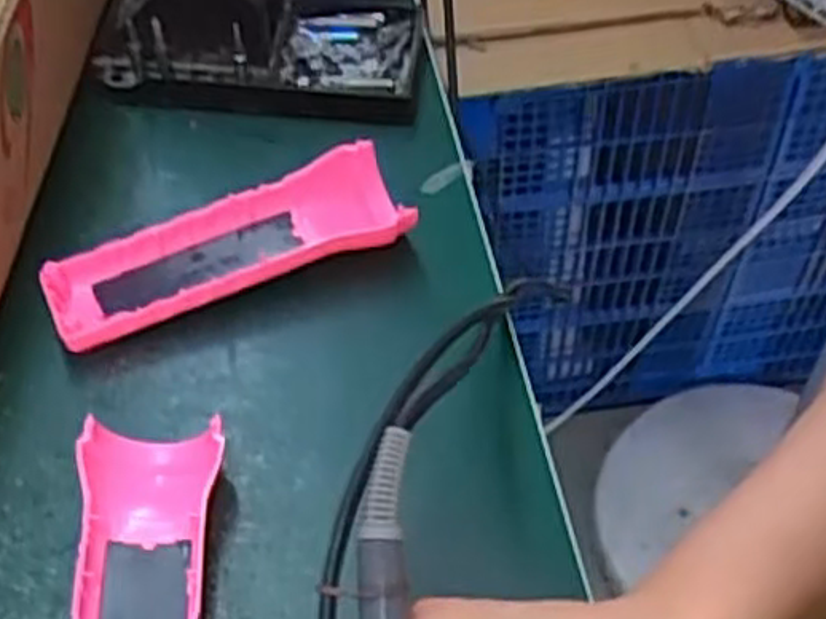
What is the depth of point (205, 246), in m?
0.44
